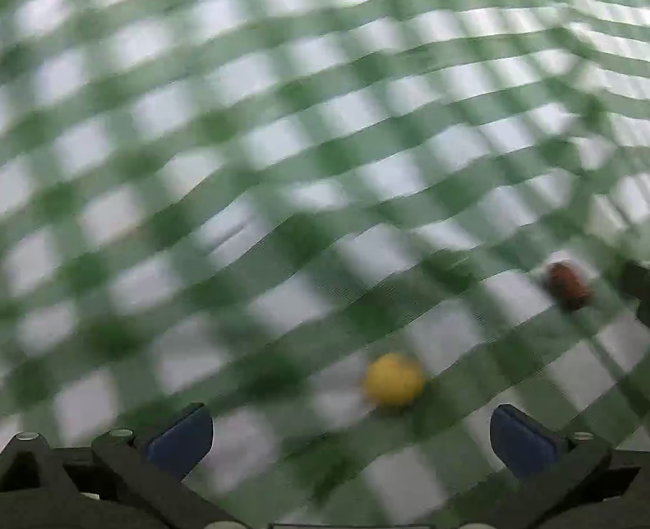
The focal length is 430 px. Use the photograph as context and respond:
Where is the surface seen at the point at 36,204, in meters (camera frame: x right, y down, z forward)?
(-0.202, -0.047, 0.248)

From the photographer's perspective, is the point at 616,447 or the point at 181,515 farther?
the point at 616,447

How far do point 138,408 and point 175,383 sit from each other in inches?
0.93

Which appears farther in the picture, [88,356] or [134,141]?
[134,141]

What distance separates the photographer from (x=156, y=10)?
0.877 ft

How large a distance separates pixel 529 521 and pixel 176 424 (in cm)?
9.5

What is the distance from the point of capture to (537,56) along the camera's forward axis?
366 mm

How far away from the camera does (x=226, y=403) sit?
0.643ft

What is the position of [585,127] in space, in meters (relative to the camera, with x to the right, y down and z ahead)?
(0.229, -0.129, 0.319)

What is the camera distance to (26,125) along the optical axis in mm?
242

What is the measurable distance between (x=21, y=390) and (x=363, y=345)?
0.196 metres

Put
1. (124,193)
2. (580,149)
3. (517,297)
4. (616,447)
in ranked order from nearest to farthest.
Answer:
(616,447) < (517,297) < (124,193) < (580,149)

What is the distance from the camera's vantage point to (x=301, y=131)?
11.78 inches

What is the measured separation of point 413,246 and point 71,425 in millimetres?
224

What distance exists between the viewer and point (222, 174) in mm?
284

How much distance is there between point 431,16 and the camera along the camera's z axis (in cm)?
34.0

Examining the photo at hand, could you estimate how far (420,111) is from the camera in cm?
31.5
